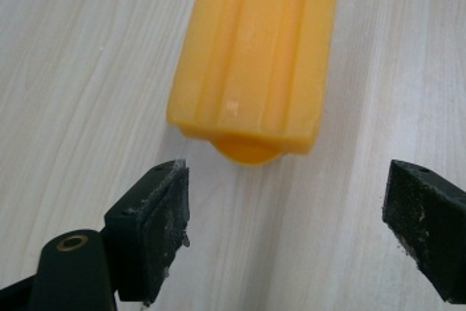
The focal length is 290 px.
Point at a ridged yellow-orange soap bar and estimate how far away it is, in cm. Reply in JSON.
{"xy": [246, 96], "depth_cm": 12.8}
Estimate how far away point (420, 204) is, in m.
0.08
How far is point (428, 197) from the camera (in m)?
0.08
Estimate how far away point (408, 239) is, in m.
0.09
